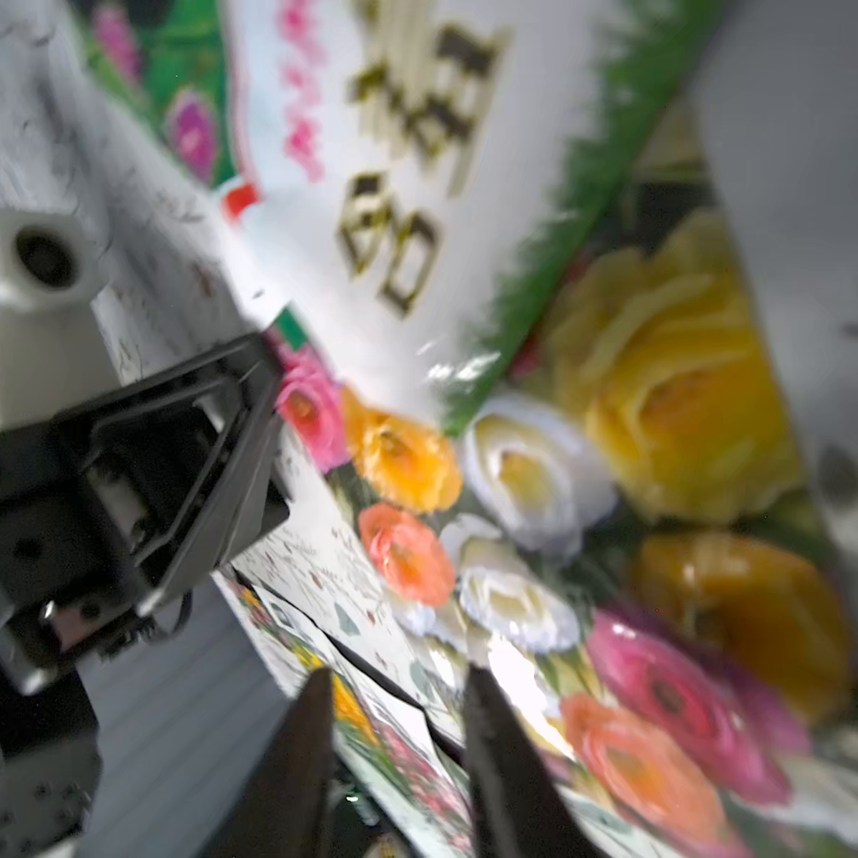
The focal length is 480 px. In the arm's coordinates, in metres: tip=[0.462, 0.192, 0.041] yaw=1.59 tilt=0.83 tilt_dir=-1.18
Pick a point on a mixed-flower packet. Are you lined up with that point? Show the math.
Mixed-flower packet: at (599, 549)
Where the gripper would land if lowered straight down: (501, 591)
Gap right in the image ~ 0.016 m
Gap up in the image ~ 0.033 m
Image right, in the arm's axes = (cos(yaw), sin(yaw)) = (cos(1.59), sin(1.59)) = (-0.019, 1.000)
Image up, in the arm's axes = (-sin(yaw), cos(yaw)) = (-1.000, -0.019)
Move = gap right * image right + gap up * image up = 0.016 * (-0.019, 1.000) + 0.033 * (-1.000, -0.019) = (-0.033, 0.015) m
New position = tip + move = (0.462, 0.192) + (-0.033, 0.015) = (0.429, 0.207) m
Length of the move = sqrt((-0.033)**2 + 0.015**2) = 0.036 m
Lined up (within 0.02 m)? 0.036 >= 0.02, so no
